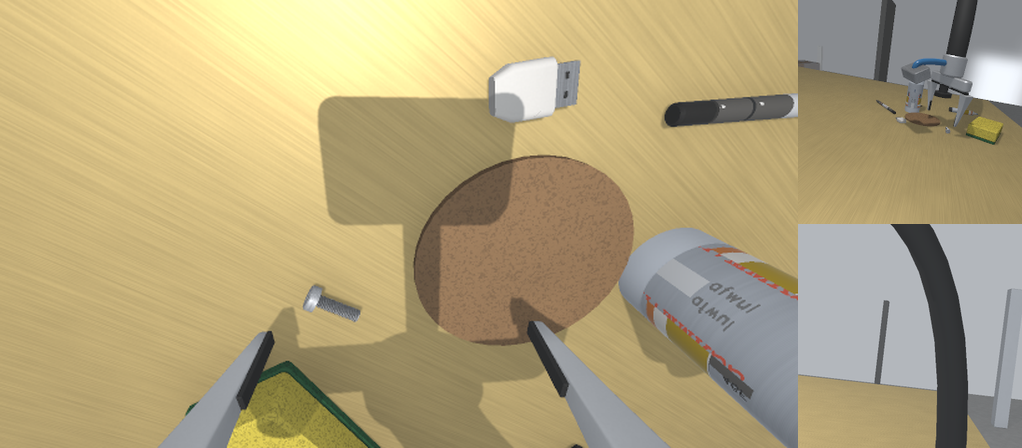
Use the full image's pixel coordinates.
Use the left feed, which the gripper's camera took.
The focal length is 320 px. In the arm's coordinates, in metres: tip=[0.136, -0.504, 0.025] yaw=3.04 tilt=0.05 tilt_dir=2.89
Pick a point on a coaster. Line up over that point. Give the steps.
Coaster: at (522, 249)
Going straight down, the gripper lands at: (396, 289)
Gap right in the image ≈ 0.057 m
Gap up in the image ≈ 0.021 m
Image right, in the arm's axes = (cos(yaw), sin(yaw)) = (cos(3.04), sin(3.04)) = (-0.995, 0.101)
Image up, in the arm's axes = (-sin(yaw), cos(yaw)) = (-0.101, -0.995)
Move = gap right · image right + gap up · image up = 0.057 · (-0.995, 0.101) + 0.021 · (-0.101, -0.995) = (-0.059, -0.015) m
New position = tip + move = (0.136, -0.504) + (-0.059, -0.015) = (0.077, -0.519) m
Distance to move = √((-0.059)² + (-0.015)²) = 0.061 m
Already lined up (within 0.02 m)? 0.061 ≥ 0.02, so no
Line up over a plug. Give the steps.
Plug: at (533, 88)
Going straight down, the gripper lands at: (396, 289)
Gap right in the image ≈ 0.048 m
Gap up in the image ≈ 0.086 m
Image right, in the arm's axes = (cos(yaw), sin(yaw)) = (cos(3.04), sin(3.04)) = (-0.995, 0.101)
Image up, in the arm's axes = (-sin(yaw), cos(yaw)) = (-0.101, -0.995)
Move = gap right · image right + gap up · image up = 0.048 · (-0.995, 0.101) + 0.086 · (-0.101, -0.995) = (-0.056, -0.081) m
New position = tip + move = (0.136, -0.504) + (-0.056, -0.081) = (0.080, -0.585) m
Distance to move = √((-0.056)² + (-0.081)²) = 0.098 m
Already lined up (within 0.02 m)? 0.098 ≥ 0.02, so no
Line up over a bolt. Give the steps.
Bolt: at (328, 305)
Going straight down, the gripper lands at: (396, 289)
Gap right in the image ≈ -0.031 m
Gap up in the image ≈ 0.000 m
Image right, in the arm's axes = (cos(yaw), sin(yaw)) = (cos(3.04), sin(3.04)) = (-0.995, 0.101)
Image up, in the arm's axes = (-sin(yaw), cos(yaw)) = (-0.101, -0.995)
Move = gap right · image right + gap up · image up = -0.031 · (-0.995, 0.101) + 0.000 · (-0.101, -0.995) = (0.031, -0.003) m
New position = tip + move = (0.136, -0.504) + (0.031, -0.003) = (0.167, -0.507) m
Distance to move = √(0.031² + (-0.003)²) = 0.031 m
Already lined up (within 0.02 m)? 0.031 ≥ 0.02, so no
